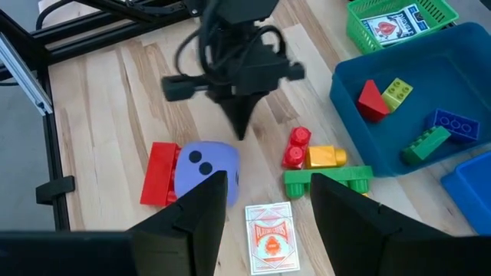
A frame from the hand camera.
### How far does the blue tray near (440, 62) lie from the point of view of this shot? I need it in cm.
44.8

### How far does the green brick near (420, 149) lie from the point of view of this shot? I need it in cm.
36.5

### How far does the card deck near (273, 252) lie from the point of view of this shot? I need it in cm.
33.9

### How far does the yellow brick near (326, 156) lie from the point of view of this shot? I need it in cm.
36.9

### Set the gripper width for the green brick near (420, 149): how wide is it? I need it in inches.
1.1

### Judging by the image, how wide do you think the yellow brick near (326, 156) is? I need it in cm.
3.2

